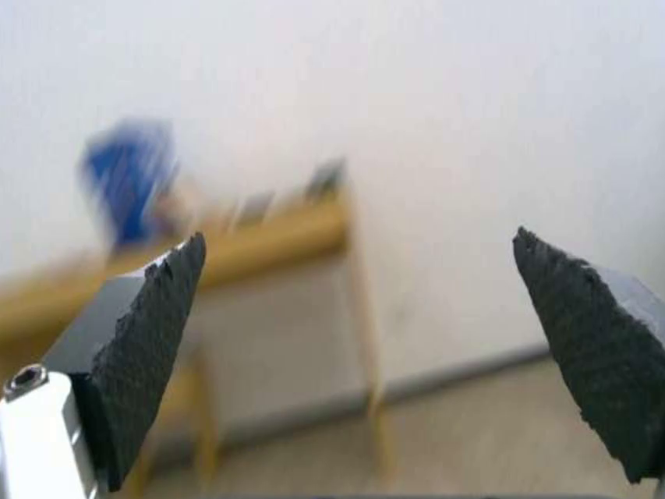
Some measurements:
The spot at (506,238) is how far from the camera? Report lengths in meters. Roughly 1.660 m
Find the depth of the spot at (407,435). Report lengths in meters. Roughly 1.485 m
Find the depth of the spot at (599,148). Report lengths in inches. Roughly 64.6 in
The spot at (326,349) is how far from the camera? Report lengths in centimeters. Roughly 174.4 cm
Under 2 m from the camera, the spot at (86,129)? Yes
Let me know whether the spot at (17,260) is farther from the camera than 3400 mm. No
